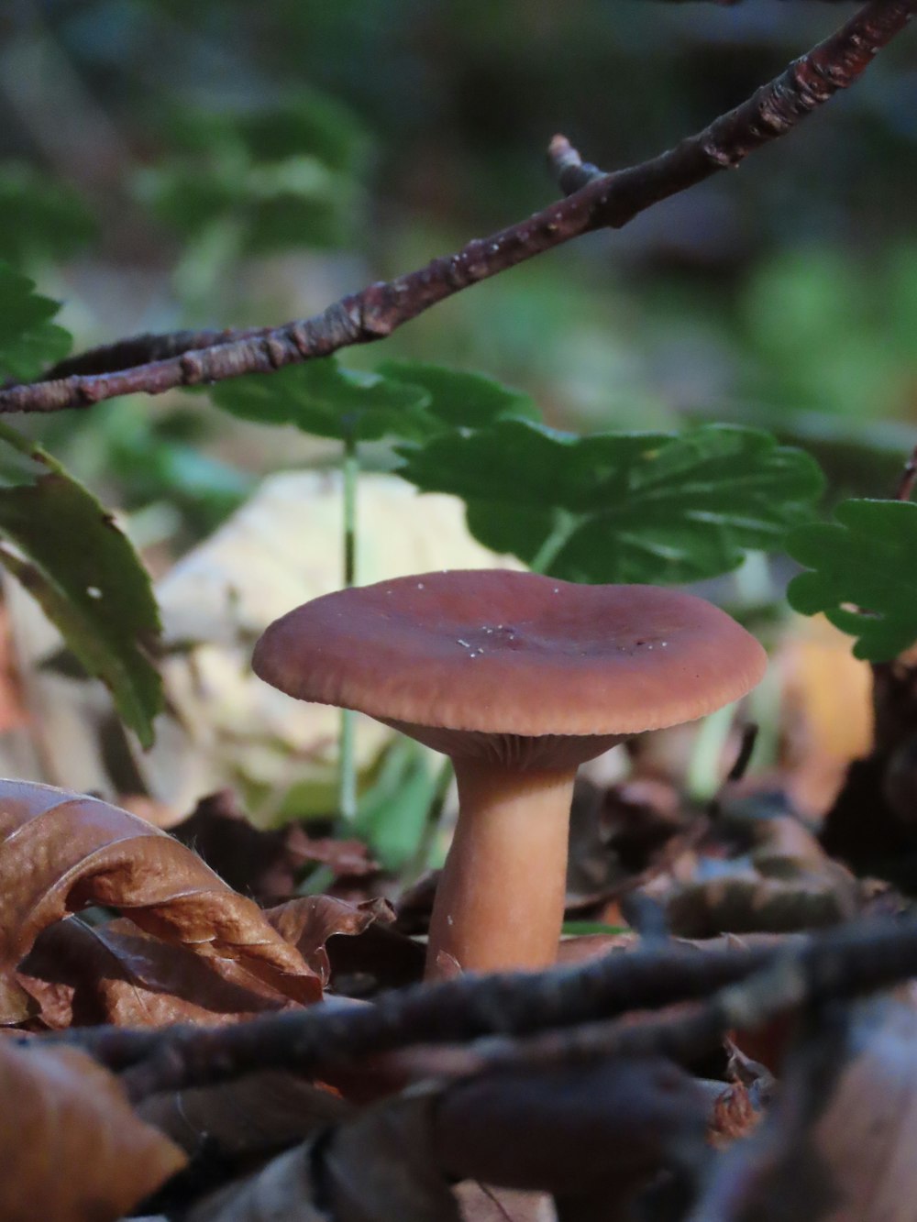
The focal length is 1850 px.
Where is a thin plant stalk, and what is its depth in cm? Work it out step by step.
Position in the image: (348, 579)
Opposite edges: (345, 825), (352, 433)
Size in the image = √((352 − 345)² + (825 − 433)²) = 392 px
True size ≈ 4.9 cm
Depth = focal length × true size ÷ size in the image = 1850 × 4.9 ÷ 392 = 23.1 cm
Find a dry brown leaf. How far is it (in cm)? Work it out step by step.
Position in the image: (138, 979)
Opposite edges: (20, 967), (296, 1004)
Size in the image = √((296 − 20)² + (1004 − 967)²) = 278 px
True size ≈ 2.6 cm
Depth = focal length × true size ÷ size in the image = 1850 × 2.6 ÷ 278 = 17.3 cm
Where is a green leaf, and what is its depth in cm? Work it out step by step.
Position in the image: (623, 498)
Opposite edges: (399, 472), (810, 509)
Size in the image = √((810 − 399)² + (509 − 472)²) = 413 px
True size ≈ 5.0 cm
Depth = focal length × true size ÷ size in the image = 1850 × 5.0 ÷ 413 = 22.4 cm
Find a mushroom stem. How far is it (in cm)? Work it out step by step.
Position in the image: (502, 872)
Opposite edges: (480, 969), (527, 769)
Size in the image = √((527 − 480)² + (969 − 769)²) = 205 px
True size ≈ 2.1 cm
Depth = focal length × true size ÷ size in the image = 1850 × 2.1 ÷ 205 = 19.0 cm
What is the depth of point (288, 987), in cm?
17.4
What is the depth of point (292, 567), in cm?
29.5
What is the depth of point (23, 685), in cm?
27.2
